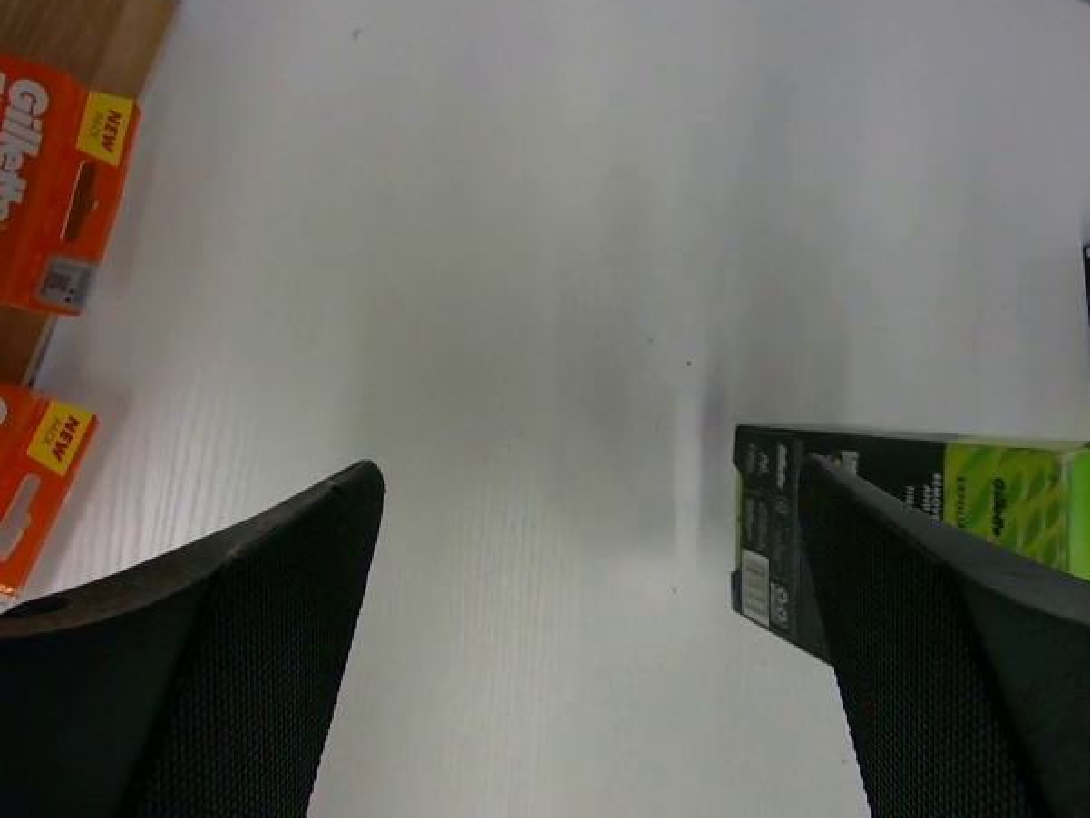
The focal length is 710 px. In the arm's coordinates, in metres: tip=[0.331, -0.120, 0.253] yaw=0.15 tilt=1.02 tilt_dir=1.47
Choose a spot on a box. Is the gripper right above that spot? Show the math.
Box: at (66, 133)
Going straight down, the gripper lands at: (411, 460)
Error right in the image ~ -0.150 m
Error up in the image ~ 0.137 m
Image right, in the arm's axes = (cos(yaw), sin(yaw)) = (cos(0.15), sin(0.15)) = (0.989, 0.149)
Image up, in the arm's axes = (-sin(yaw), cos(yaw)) = (-0.149, 0.989)
Move = error right * image right + error up * image up = -0.150 * (0.989, 0.149) + 0.137 * (-0.149, 0.989) = (-0.169, 0.113) m
Goal = tip + move = (0.331, -0.120) + (-0.169, 0.113) = (0.162, -0.007) m
Length of the move = sqrt((-0.169)**2 + 0.113**2) = 0.203 m
Lined up (within 0.02 m)? 0.203 >= 0.02, so no
